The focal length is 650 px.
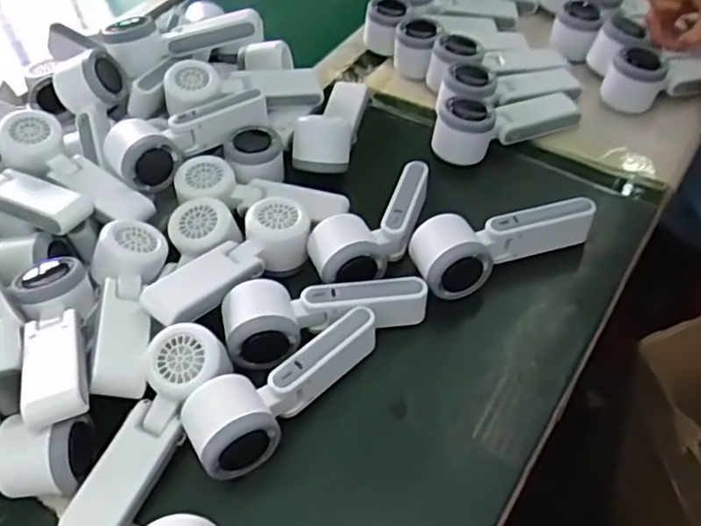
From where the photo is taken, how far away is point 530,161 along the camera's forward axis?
0.66 metres

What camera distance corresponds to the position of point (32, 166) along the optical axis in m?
0.61

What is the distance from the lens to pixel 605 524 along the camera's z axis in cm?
75.6

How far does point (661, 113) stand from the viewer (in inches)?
27.09

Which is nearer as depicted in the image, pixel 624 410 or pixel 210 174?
pixel 210 174

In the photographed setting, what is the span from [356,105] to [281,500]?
1.403 feet

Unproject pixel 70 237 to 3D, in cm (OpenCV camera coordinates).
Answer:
(-25.9, -2.4, 59.8)

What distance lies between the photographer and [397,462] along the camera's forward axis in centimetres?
48.2

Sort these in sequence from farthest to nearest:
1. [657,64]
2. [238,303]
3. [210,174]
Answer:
[657,64]
[210,174]
[238,303]

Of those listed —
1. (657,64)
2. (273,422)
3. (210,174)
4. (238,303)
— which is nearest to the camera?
(273,422)

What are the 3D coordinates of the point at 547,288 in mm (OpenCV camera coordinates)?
(180, 24, 590)

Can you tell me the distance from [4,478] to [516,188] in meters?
0.52

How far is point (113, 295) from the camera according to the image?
0.52m

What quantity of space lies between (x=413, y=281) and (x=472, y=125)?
0.20 meters

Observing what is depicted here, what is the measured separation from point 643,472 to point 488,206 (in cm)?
33.0

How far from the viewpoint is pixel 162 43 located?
27.50 inches

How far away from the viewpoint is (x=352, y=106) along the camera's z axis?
71.2 centimetres

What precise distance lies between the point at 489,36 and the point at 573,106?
0.18 meters

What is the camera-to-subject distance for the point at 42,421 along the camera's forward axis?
0.44m

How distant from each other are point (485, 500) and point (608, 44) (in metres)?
0.52

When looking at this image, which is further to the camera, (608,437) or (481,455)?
(608,437)

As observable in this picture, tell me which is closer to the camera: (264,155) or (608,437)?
(264,155)

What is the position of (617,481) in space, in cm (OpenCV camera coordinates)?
(29.9, 24.5, 72.4)
